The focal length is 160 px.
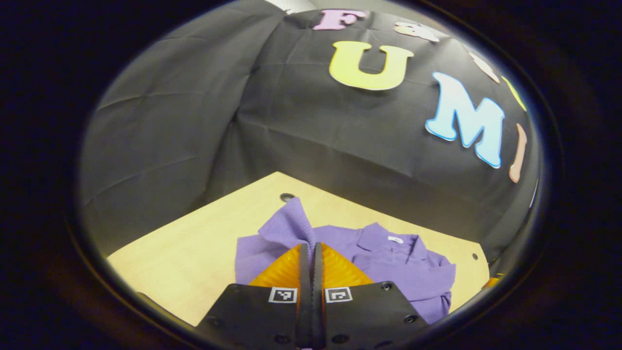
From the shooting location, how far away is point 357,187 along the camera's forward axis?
0.63 meters

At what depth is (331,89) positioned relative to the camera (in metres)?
0.57

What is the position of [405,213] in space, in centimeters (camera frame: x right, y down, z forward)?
(39.4, 16.5, 54.5)

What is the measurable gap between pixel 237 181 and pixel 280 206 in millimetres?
616

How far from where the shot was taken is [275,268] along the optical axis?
0.10 meters

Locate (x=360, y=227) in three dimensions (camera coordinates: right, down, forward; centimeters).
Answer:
(17.1, 18.8, 48.7)

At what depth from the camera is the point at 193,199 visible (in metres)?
0.77

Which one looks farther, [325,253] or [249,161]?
[249,161]

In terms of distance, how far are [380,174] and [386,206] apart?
6.14 inches

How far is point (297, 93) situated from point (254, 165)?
0.51 m

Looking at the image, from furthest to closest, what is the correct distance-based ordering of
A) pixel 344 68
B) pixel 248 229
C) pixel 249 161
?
1. pixel 249 161
2. pixel 344 68
3. pixel 248 229

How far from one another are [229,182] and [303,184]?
24.88 inches

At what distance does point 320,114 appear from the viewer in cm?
62.6

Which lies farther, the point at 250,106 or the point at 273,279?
the point at 250,106

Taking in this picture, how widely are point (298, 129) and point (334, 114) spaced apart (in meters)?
0.18

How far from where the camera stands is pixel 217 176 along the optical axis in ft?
3.07

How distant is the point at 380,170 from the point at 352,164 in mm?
119

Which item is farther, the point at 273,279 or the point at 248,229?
the point at 248,229

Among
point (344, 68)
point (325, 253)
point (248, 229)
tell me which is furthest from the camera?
point (344, 68)

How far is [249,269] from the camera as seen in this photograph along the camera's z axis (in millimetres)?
237

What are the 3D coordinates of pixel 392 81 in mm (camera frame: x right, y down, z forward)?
(343, -461, 457)

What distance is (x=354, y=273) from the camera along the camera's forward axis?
0.09 m

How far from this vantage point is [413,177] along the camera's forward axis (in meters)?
0.50
